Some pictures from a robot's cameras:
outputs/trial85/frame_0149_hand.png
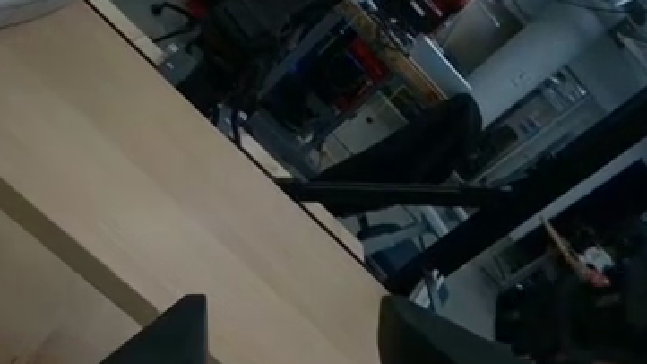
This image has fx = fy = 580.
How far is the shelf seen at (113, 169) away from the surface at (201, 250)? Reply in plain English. The distance from the shelf seen at (113, 169) to the surface at (201, 250) is 2.2 inches.
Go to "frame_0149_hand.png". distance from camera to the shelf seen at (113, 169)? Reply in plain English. The distance from the camera to the shelf seen at (113, 169) is 10.1 inches.
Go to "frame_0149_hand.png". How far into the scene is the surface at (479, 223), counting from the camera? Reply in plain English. Judging by eye, the surface at (479, 223) is 28.9 inches from the camera.
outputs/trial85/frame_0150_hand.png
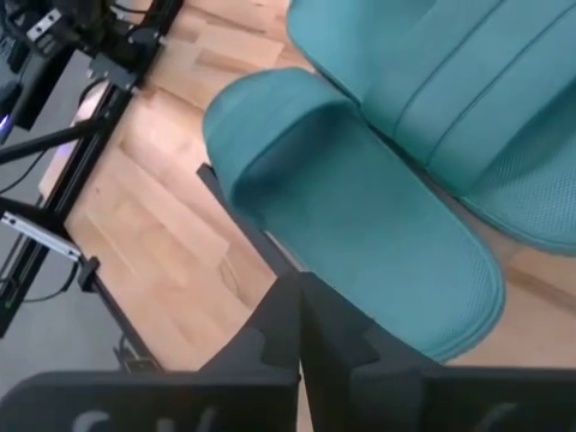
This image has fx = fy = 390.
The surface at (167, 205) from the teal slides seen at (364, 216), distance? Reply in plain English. distance from the surface at (167, 205) to the teal slides seen at (364, 216) is roughly 17.1 inches
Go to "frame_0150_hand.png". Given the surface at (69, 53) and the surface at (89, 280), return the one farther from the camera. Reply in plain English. Seen from the camera, of the surface at (69, 53) and the surface at (89, 280) the further one is the surface at (69, 53).
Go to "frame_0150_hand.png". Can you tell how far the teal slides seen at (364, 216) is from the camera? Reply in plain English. The teal slides seen at (364, 216) have a depth from the camera of 9.4 inches.
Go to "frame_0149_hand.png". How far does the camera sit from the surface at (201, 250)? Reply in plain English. The surface at (201, 250) appears at a camera distance of 10.5 inches.
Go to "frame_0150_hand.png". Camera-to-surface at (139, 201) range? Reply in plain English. From where the picture was taken, the surface at (139, 201) is about 25.4 inches away.
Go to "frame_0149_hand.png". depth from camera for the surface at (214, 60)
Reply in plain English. Looking through the camera, the surface at (214, 60) is about 26.3 inches away.
